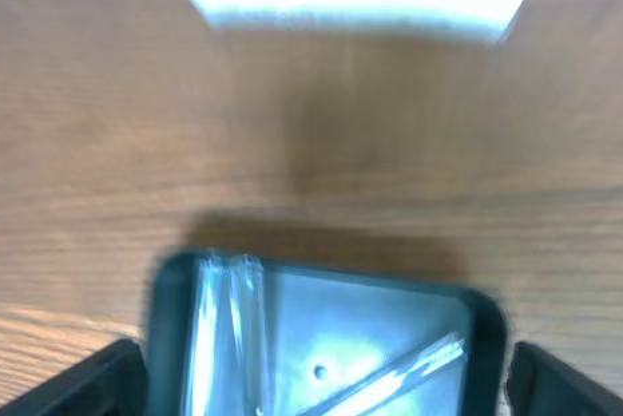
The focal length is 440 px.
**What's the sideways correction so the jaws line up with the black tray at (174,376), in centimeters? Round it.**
9 cm to the left, approximately.

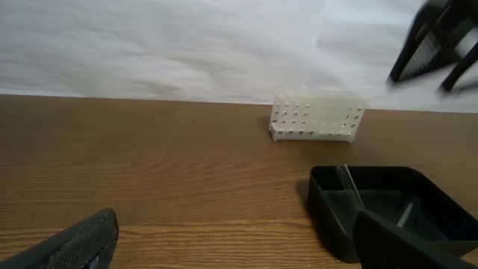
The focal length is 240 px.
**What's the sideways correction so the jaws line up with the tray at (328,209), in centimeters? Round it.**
11 cm to the right, approximately.

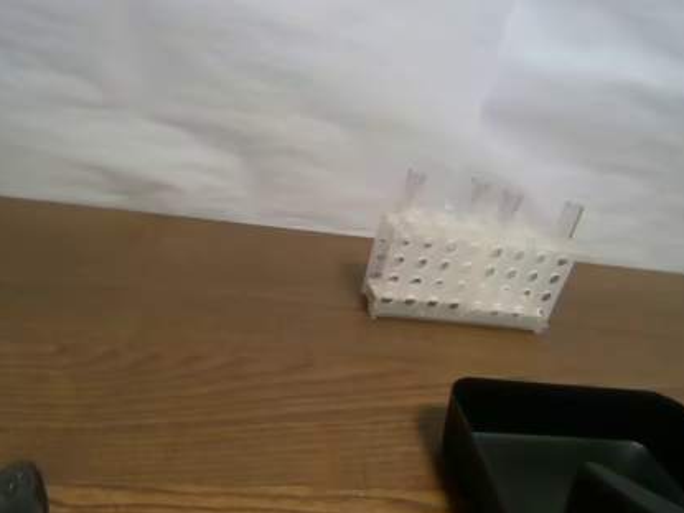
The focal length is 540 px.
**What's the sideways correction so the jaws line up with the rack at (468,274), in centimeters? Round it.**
13 cm to the right, approximately.

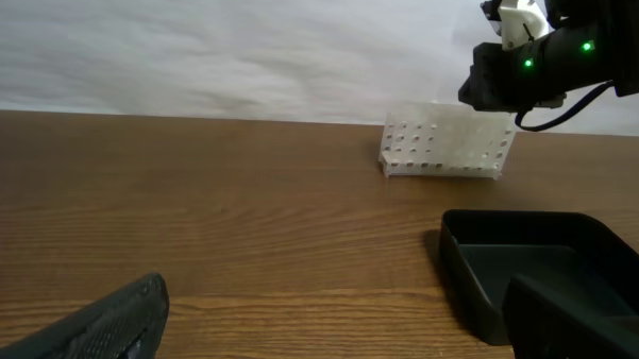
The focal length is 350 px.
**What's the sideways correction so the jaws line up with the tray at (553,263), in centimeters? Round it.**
22 cm to the right, approximately.

